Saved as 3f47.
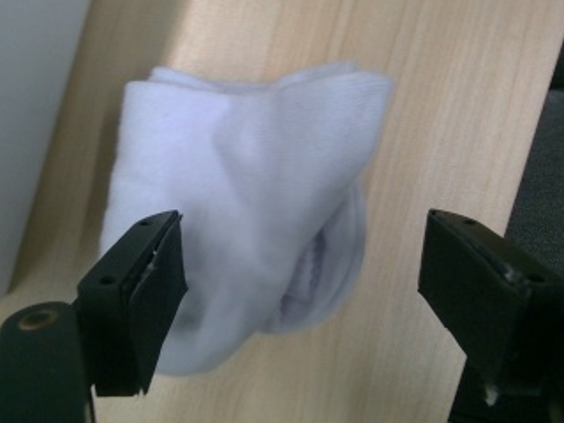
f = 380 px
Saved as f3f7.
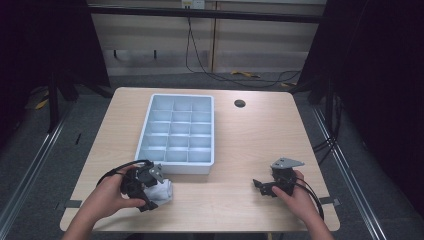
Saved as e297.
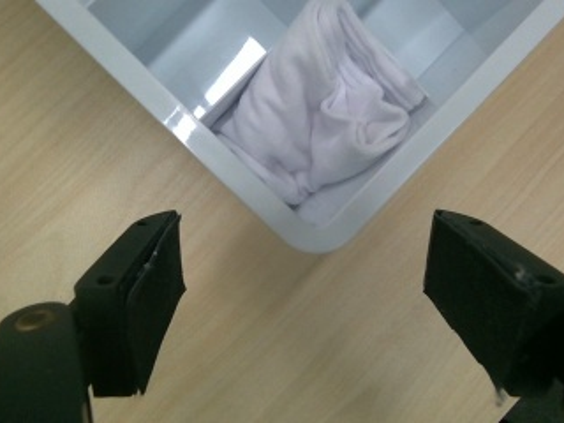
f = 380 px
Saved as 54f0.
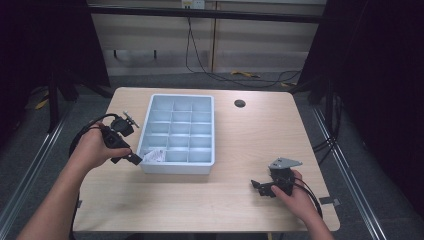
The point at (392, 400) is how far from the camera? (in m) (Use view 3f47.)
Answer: roughly 0.157 meters
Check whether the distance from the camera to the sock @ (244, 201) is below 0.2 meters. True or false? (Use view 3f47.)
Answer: true
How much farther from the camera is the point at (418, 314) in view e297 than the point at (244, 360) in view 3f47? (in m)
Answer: 0.071 meters
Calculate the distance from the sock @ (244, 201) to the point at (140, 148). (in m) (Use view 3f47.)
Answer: roughly 0.038 meters
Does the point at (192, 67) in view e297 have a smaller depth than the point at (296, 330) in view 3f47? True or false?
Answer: false
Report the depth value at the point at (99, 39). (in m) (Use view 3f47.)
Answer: roughly 0.143 meters
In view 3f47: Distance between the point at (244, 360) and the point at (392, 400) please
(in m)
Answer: roughly 0.063 meters
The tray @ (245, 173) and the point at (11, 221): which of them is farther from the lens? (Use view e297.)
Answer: the point at (11, 221)
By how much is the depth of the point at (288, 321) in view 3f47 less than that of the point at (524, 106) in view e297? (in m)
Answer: 0.081 meters
